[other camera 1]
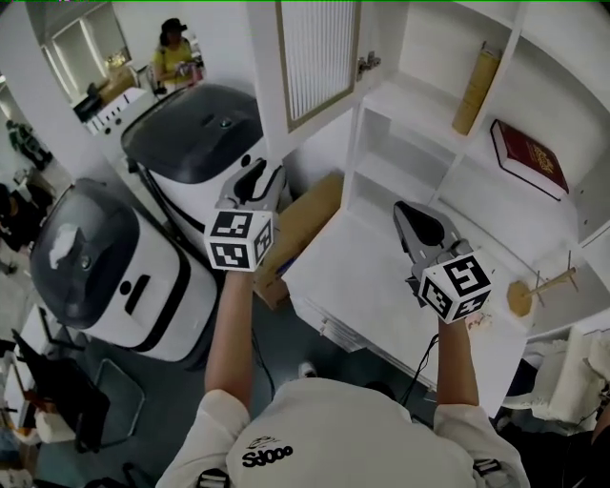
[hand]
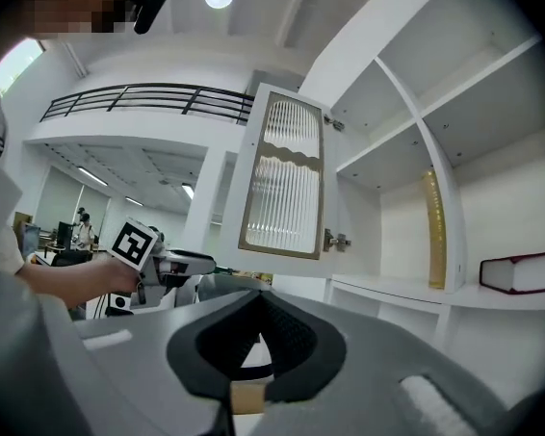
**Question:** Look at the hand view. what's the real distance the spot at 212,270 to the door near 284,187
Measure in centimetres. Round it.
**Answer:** Approx. 27 centimetres

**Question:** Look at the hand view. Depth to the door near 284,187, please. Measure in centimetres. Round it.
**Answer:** Approx. 38 centimetres

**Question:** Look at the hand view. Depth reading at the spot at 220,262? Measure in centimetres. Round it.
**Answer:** Approx. 30 centimetres

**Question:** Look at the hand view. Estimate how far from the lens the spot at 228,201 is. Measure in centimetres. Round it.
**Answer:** Approx. 33 centimetres

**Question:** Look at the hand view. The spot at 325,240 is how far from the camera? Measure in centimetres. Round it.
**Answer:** Approx. 38 centimetres

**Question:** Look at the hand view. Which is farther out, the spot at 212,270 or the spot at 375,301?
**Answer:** The spot at 375,301

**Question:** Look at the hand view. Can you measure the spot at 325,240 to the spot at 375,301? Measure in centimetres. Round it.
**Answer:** Approx. 29 centimetres

